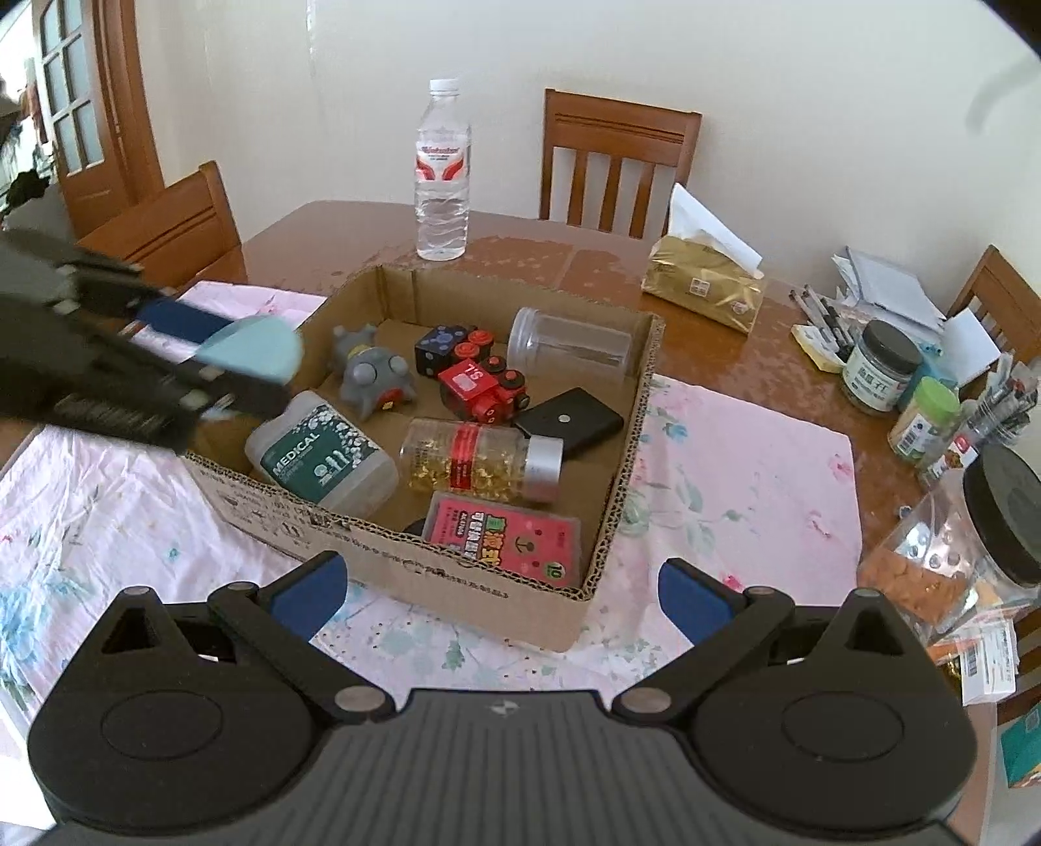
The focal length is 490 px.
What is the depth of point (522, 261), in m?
0.545
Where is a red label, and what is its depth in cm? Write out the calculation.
Location: (464, 442)
Edges: (458, 489), (467, 423)
Apparent span = √((467 − 458)² + (489 − 423)²) = 67 px
Physical span ≈ 3.8 cm
Distance = focal length × physical span / apparent span = 490 × 3.8 / 67 = 27.8 cm
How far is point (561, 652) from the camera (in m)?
0.241
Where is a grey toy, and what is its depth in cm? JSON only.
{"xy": [377, 377], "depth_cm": 32.5}
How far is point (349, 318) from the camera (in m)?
0.383
